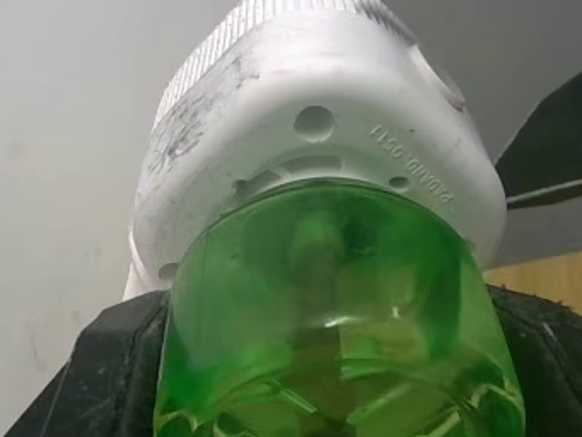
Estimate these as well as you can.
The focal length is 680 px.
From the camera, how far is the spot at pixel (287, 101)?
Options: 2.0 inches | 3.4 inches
3.4 inches
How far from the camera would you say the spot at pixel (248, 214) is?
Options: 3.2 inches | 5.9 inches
3.2 inches
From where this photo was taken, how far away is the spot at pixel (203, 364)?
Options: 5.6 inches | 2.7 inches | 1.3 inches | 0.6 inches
2.7 inches
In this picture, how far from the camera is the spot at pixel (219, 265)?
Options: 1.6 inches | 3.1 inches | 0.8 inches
3.1 inches
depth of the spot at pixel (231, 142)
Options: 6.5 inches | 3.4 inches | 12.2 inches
3.4 inches
